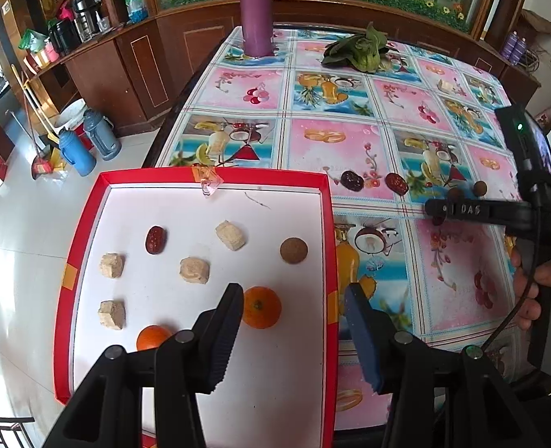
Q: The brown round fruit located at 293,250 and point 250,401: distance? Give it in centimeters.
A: Roughly 13.2 cm.
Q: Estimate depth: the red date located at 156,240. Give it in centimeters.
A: Roughly 21.3 cm.
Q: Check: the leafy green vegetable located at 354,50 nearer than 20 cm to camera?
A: No.
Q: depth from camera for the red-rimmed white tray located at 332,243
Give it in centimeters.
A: Roughly 20.3 cm.
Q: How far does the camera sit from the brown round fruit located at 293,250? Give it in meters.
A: Roughly 0.209 m.
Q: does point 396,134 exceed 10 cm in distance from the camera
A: Yes.
